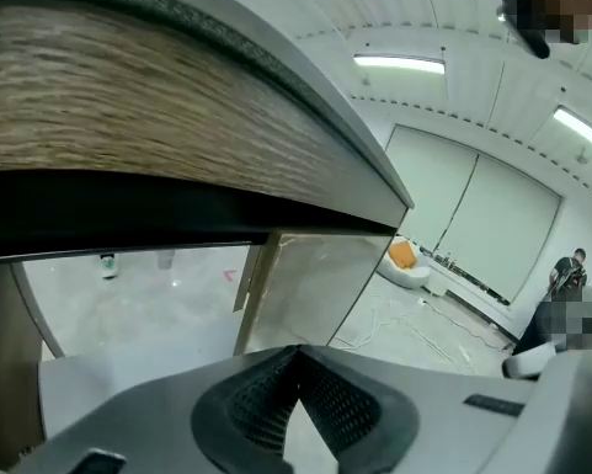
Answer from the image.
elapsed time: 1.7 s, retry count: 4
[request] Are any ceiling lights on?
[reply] Yes, they are on.
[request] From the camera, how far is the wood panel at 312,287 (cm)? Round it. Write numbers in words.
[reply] Twenty-one centimetres.
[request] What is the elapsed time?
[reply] 1.7 s
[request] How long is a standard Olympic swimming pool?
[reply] A standard Olympic swimming pool is 50 meters long.
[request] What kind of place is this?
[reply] A large indoor room with a pale floor
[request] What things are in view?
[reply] Gripper jaws, wood-grain furniture, a white seat with an orange cushion, window blinds, ceiling lights, a person
